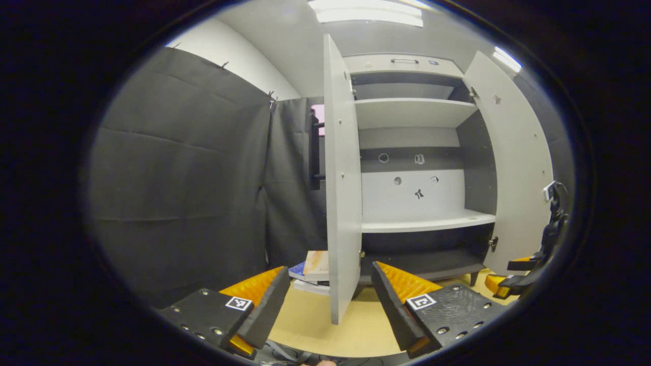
How far is the spot at pixel 297,225 from where the picture was taken, in inches? Answer in JSON.
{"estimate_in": 41.6}
Looking at this photo, what's the depth of the spot at pixel 238,117, in inches? Answer in JSON.
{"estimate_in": 36.2}
What depth does the camera see the spot at pixel 269,248 at, in inches? Answer in JSON.
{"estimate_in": 42.8}
Range to the spot at pixel 305,205, in inches? Answer in JSON.
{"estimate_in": 41.6}
Quick one: depth of the spot at pixel 441,244, in inches? Answer in JSON.
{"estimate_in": 21.8}
Work out how far the spot at pixel 233,245 is from the camera's viewpoint. [inches] Answer in JSON.
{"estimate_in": 31.6}
